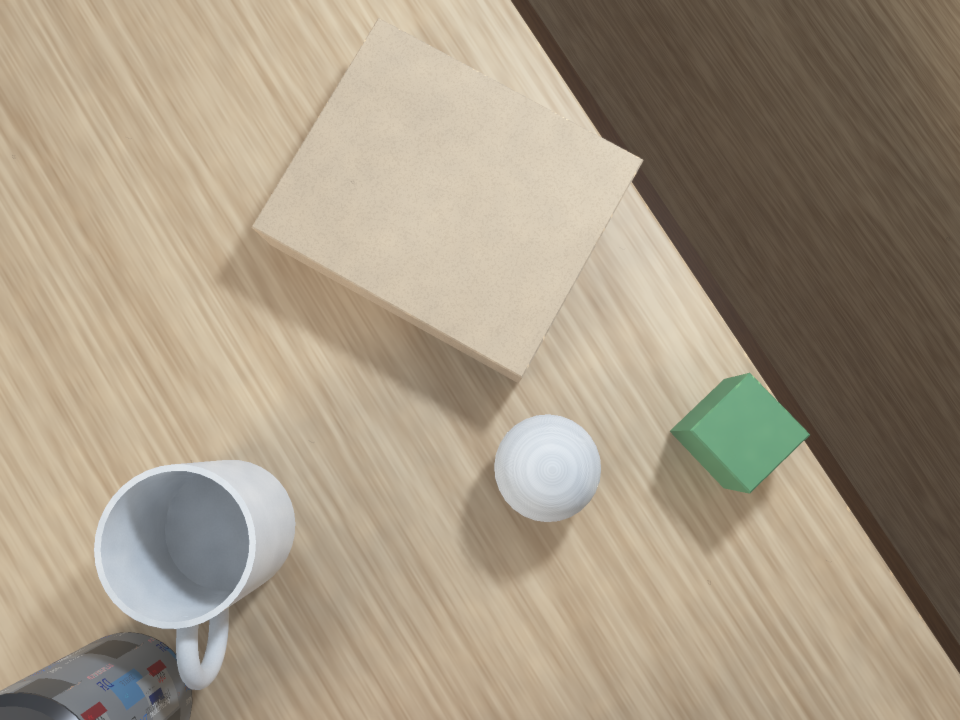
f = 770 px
**Tell me which of the mug at (x=193, y=550) and the point at (x=193, y=648) is more distant from the lens. Reply in plain English.**
That would be the mug at (x=193, y=550).

**So which is further, the point at (x=549, y=67) or the ball at (x=547, y=468)? Reply in plain English.**
Farther: the point at (x=549, y=67)

**Looking at this photo, is the cube at (x=739, y=433) farther from the camera than the point at (x=792, y=391)?**
no

**For my depth test, please say which of the point at (x=750, y=258) and the box at (x=447, y=199) is the farther object. Reply in plain English.**
Farther: the point at (x=750, y=258)

**How far apart are the ball at (x=547, y=468) and the point at (x=549, y=67) in real space, point to point? Reply in plain English.**
Around 244 mm, point to point.

**camera to the point at (x=457, y=709) distance pls
Reply in plain English.**
Roughly 424 mm from the viewpoint.

**How far does the camera sit from the point at (x=321, y=68)? Reply in plain English.**
Depth: 462 mm.

